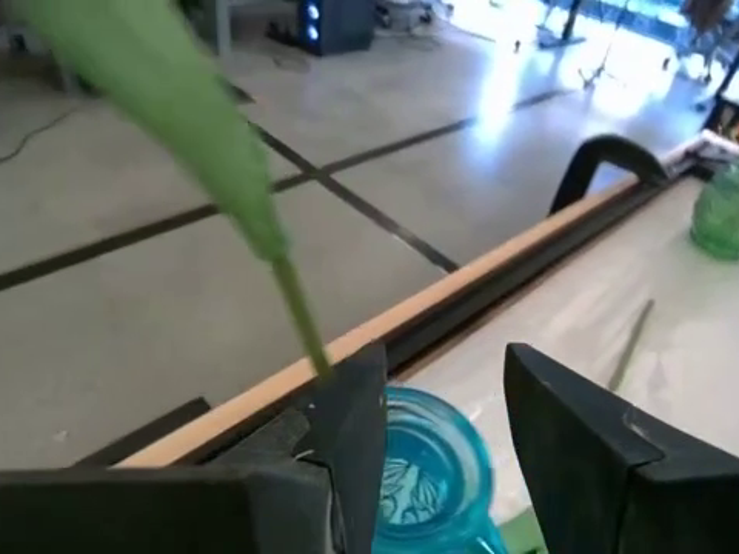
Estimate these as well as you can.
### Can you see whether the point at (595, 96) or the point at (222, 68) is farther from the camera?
The point at (595, 96) sits farther back.

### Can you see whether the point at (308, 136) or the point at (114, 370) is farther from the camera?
The point at (308, 136) sits farther back.

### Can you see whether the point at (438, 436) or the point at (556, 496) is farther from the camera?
The point at (438, 436) sits farther back.

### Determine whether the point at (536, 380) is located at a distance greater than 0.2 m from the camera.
no

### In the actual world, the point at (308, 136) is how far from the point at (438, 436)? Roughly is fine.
About 2.4 m.

